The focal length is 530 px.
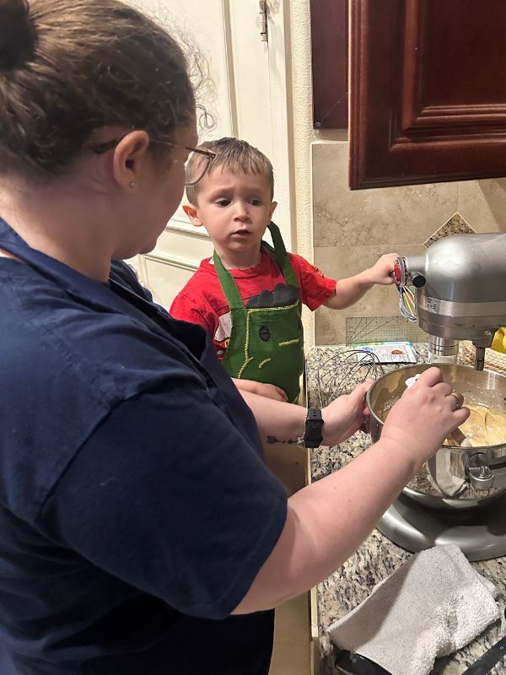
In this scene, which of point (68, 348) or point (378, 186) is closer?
point (68, 348)

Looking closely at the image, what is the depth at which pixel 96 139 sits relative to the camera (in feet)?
1.29

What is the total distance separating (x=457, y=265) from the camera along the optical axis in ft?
2.03

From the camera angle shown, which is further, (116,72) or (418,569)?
(418,569)

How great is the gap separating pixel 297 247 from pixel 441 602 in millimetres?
1113

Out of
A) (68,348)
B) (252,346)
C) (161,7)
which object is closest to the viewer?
(68,348)

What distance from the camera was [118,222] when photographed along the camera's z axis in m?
0.44

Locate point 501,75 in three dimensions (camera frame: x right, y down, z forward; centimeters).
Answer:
(36, -38, 76)

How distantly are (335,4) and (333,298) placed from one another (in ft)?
2.03

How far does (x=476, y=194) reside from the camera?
1206mm

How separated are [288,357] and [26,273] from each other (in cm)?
81

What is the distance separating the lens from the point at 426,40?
0.73m

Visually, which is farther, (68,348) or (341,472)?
(341,472)

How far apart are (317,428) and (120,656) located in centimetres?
41

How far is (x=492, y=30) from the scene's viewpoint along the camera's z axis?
73 centimetres

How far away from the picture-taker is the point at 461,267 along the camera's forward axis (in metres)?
0.62

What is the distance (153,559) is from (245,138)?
1.57 metres

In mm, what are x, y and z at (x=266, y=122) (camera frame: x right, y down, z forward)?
(40, -655, 1604)

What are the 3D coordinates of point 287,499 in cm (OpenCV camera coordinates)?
(3, 13, 43)

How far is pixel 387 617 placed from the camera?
60cm

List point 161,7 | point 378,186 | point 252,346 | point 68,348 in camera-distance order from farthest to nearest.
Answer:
1. point 252,346
2. point 378,186
3. point 161,7
4. point 68,348

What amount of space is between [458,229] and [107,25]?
105 centimetres

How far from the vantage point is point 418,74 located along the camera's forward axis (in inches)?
29.4
